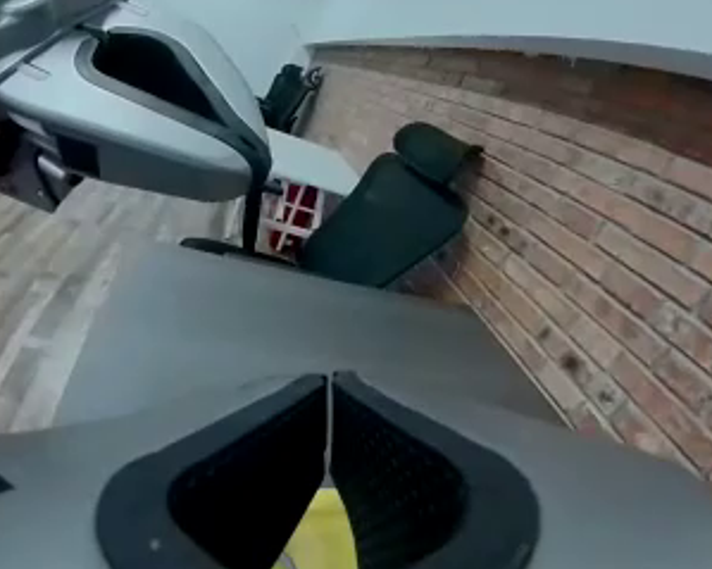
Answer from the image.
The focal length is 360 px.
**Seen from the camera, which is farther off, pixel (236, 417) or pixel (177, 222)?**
pixel (177, 222)

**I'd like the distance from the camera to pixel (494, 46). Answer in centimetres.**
83.5 cm

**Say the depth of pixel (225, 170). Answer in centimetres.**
11.4 cm

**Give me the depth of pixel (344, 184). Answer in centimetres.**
142.2 cm

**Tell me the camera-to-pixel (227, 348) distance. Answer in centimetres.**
47.8 cm

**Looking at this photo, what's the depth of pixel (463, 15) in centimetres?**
86.5 cm

